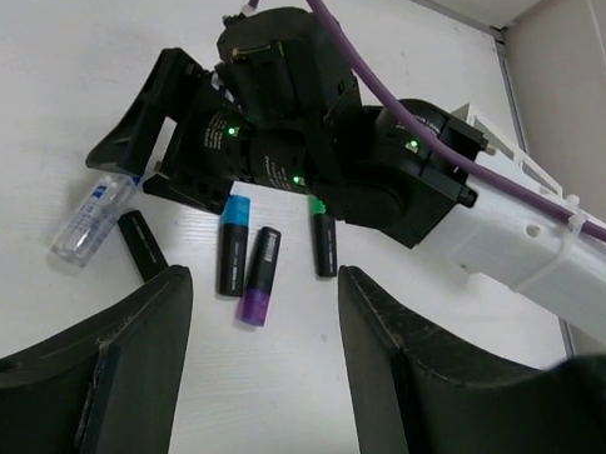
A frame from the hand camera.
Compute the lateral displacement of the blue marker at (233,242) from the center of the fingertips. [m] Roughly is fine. 0.04 meters to the left
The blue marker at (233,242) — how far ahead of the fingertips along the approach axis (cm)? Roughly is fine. Around 21 centimeters
